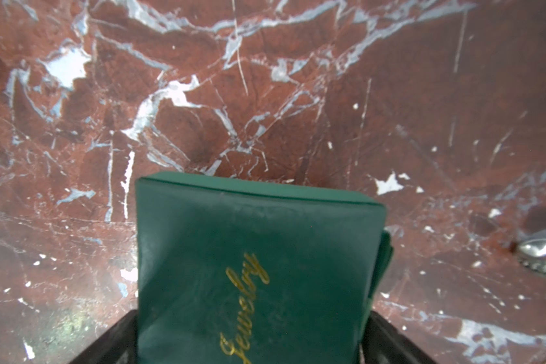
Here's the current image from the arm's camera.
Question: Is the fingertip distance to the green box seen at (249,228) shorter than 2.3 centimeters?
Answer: no

